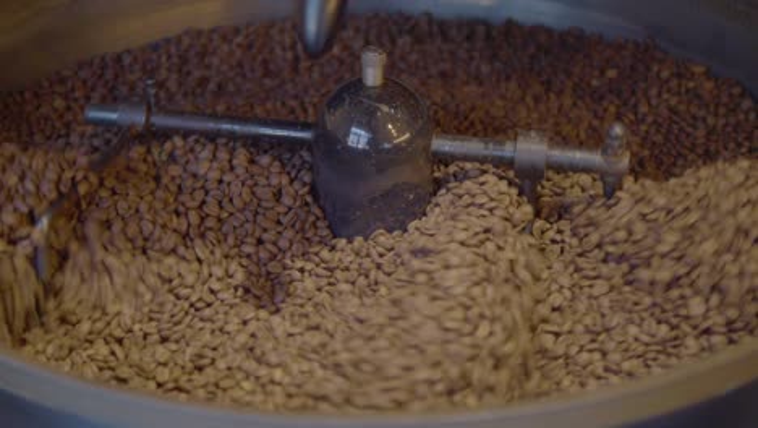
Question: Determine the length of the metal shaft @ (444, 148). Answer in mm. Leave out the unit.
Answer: 364

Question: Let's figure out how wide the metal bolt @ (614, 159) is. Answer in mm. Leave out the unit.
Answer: 16

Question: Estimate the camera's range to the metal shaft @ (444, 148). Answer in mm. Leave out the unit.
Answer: 961

